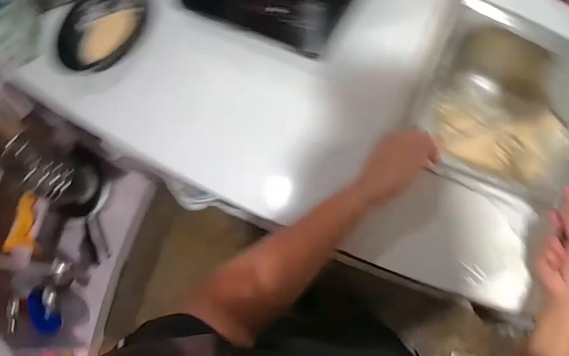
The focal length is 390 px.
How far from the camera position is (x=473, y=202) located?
1.573ft

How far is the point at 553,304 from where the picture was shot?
1.132 feet

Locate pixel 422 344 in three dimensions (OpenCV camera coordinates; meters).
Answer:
(0.436, 0.577, 1.169)

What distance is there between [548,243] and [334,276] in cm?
66.5

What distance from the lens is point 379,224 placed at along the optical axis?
49.1 centimetres

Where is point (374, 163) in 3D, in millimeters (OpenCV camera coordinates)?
(101, -16, 424)

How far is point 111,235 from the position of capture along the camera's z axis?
1.354 m

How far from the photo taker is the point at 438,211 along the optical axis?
0.483m

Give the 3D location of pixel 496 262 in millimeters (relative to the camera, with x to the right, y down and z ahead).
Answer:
(280, 120, 455)

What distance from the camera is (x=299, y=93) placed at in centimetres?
57.5

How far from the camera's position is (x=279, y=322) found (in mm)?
921

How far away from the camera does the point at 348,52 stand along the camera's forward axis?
562 millimetres

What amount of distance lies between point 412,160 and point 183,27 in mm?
401

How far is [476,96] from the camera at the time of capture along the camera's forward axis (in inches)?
27.50
